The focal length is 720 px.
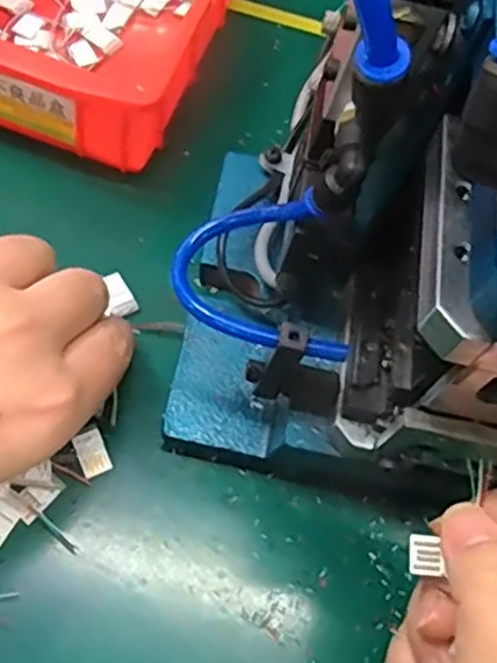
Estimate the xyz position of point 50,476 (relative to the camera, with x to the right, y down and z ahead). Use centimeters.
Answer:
(-7.8, 5.7, 28.1)

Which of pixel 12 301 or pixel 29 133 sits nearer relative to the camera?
pixel 12 301

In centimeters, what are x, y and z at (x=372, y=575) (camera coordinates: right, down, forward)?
(4.8, 9.6, 29.2)

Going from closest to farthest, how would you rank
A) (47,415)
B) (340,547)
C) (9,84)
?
(47,415), (340,547), (9,84)

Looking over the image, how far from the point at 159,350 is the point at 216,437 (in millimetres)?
52

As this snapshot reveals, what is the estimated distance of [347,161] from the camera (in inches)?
8.66

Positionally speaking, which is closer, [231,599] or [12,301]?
[12,301]

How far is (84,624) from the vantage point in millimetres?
266

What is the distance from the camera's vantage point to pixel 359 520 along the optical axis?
0.985 ft

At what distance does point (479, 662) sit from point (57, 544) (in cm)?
15.6

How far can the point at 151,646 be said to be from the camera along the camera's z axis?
0.268 metres

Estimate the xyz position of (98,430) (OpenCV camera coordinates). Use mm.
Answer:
(-62, 41, 293)

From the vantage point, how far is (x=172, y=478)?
295 mm

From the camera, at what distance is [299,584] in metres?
0.286

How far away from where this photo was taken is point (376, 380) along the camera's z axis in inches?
10.39

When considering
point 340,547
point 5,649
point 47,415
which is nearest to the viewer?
point 47,415

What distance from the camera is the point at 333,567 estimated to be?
290 mm

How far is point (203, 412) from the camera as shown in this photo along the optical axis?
0.292 metres

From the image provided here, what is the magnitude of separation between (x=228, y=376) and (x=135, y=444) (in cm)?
4.8

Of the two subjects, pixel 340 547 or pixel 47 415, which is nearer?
pixel 47 415

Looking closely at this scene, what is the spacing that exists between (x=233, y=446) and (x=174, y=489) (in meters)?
0.031

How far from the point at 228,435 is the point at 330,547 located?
0.060m

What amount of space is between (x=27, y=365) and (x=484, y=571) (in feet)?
0.464
